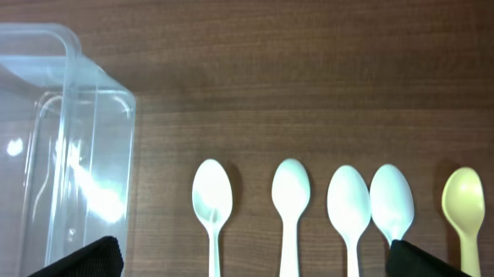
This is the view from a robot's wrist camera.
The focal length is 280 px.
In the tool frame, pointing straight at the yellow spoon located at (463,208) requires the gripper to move down.
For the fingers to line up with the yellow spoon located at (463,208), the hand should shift 17.6 cm to the right.
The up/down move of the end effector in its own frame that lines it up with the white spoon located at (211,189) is 6.3 cm down.
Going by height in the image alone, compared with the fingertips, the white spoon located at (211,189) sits higher.
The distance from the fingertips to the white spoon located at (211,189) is 15.7 cm.
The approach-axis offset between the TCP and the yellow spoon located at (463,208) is 11.7 cm.
